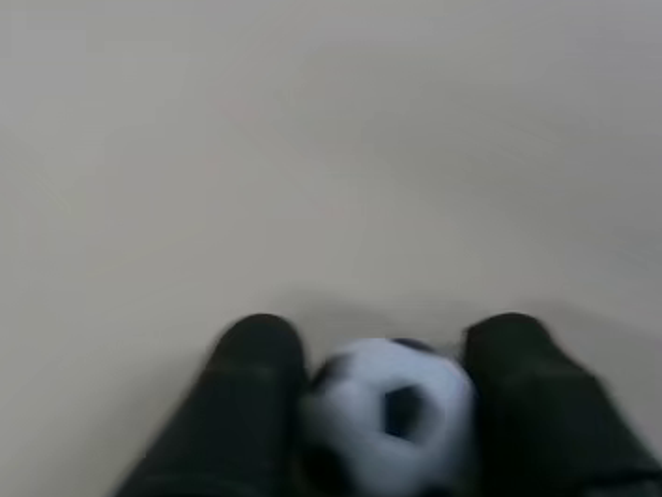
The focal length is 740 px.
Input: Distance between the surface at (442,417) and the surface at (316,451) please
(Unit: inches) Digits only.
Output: 0.6
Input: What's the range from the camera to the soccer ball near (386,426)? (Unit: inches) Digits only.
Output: 3.2
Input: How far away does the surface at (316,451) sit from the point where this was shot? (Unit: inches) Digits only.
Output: 3.2
